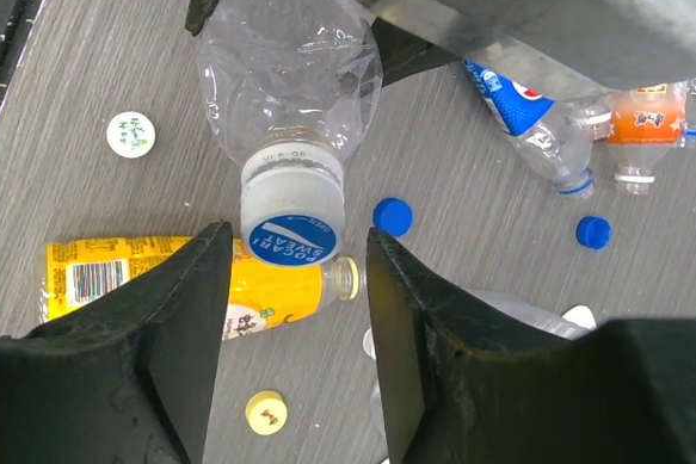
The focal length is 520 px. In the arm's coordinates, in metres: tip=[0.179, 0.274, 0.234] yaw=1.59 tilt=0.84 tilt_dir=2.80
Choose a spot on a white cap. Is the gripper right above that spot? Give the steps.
White cap: pixel (290, 177)
Where the gripper would land: (295, 237)
Error right in the picture ≈ -0.003 m
Error up in the picture ≈ 0.018 m
Picture right, in the arm's axes = (cos(yaw), sin(yaw)) = (cos(1.59), sin(1.59)) = (-0.019, 1.000)
Picture up, in the arm's axes = (-sin(yaw), cos(yaw)) = (-1.000, -0.019)
Move = error right × picture right + error up × picture up = -0.003 × (-0.019, 1.000) + 0.018 × (-1.000, -0.019) = (-0.018, -0.003) m
Target = tip + move = (0.179, 0.274) + (-0.018, -0.003) = (0.161, 0.271) m
Length of the move = √((-0.018)² + (-0.003)²) = 0.018 m
Lined up (within 0.02 m)? 0.018 < 0.02, so yes
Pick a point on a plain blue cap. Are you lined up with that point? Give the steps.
Plain blue cap: pixel (393, 212)
Where the gripper would land: (295, 237)
Error right in the picture ≈ 0.158 m
Error up in the picture ≈ -0.036 m, after correcting for the viewing angle (in raw pixels, the point is above the landing spot)
Picture right, in the arm's axes = (cos(yaw), sin(yaw)) = (cos(1.59), sin(1.59)) = (-0.019, 1.000)
Picture up, in the arm's axes = (-sin(yaw), cos(yaw)) = (-1.000, -0.019)
Move = error right × picture right + error up × picture up = 0.158 × (-0.019, 1.000) + (-0.036) × (-1.000, -0.019) = (0.033, 0.159) m
Target = tip + move = (0.179, 0.274) + (0.033, 0.159) = (0.212, 0.433) m
Length of the move = √(0.033² + 0.159²) = 0.162 m
Lined up (within 0.02 m)? 0.162 ≥ 0.02, so no
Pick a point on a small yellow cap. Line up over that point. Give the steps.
Small yellow cap: pixel (266, 404)
Where the gripper would land: (295, 237)
Error right in the picture ≈ 0.057 m, after correcting for the viewing angle (in raw pixels, the point is left of the landing spot)
Error up in the picture ≈ -0.177 m
Picture right, in the arm's axes = (cos(yaw), sin(yaw)) = (cos(1.59), sin(1.59)) = (-0.019, 1.000)
Picture up, in the arm's axes = (-sin(yaw), cos(yaw)) = (-1.000, -0.019)
Move = error right × picture right + error up × picture up = 0.057 × (-0.019, 1.000) + (-0.177) × (-1.000, -0.019) = (0.176, 0.060) m
Target = tip + move = (0.179, 0.274) + (0.176, 0.060) = (0.355, 0.334) m
Length of the move = √(0.176² + 0.060²) = 0.186 m
Lined up before the move (within 0.02 m)? 0.186 ≥ 0.02, so no
